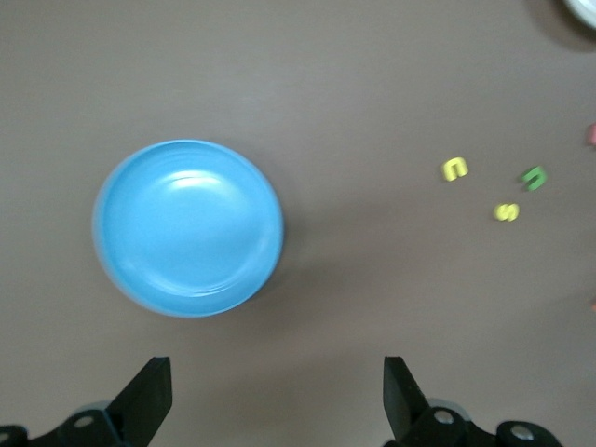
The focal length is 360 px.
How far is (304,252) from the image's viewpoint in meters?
0.435

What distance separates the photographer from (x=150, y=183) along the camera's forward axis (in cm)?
39.5

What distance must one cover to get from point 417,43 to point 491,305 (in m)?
0.340

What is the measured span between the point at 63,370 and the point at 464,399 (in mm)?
520

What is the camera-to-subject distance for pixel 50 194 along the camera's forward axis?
394 millimetres

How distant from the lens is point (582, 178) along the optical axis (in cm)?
45.3

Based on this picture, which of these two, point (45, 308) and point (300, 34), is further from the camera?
point (45, 308)

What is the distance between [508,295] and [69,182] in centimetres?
55.3

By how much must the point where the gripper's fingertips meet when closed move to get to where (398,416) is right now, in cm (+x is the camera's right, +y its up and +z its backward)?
(4.5, -0.4, 3.8)

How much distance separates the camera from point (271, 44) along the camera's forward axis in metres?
0.389

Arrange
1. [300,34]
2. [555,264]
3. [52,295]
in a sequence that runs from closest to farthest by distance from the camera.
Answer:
[300,34]
[52,295]
[555,264]

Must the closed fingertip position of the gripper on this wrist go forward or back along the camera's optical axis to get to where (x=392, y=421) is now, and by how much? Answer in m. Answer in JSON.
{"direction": "back", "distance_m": 0.030}

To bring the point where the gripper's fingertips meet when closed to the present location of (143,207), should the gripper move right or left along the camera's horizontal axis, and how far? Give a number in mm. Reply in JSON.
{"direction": "left", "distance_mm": 164}

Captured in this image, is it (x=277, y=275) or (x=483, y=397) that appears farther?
(x=483, y=397)

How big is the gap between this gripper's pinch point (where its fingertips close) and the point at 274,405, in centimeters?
34.9

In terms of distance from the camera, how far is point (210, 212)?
40.8 cm

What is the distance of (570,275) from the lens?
1.564 ft

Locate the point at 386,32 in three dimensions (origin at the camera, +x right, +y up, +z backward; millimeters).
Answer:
(95, 217, -398)

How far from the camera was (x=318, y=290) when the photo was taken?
44.5cm

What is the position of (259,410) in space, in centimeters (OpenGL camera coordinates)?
(-5.4, -23.8, -46.7)

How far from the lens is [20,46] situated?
36.6cm

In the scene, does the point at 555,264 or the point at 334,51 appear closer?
the point at 334,51

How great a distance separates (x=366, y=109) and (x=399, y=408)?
1.152 feet

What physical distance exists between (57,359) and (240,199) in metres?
0.295

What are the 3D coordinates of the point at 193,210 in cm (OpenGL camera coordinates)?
(-12.1, 1.9, -40.6)

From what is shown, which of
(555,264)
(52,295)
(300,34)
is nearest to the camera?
(300,34)

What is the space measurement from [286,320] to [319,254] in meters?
0.093
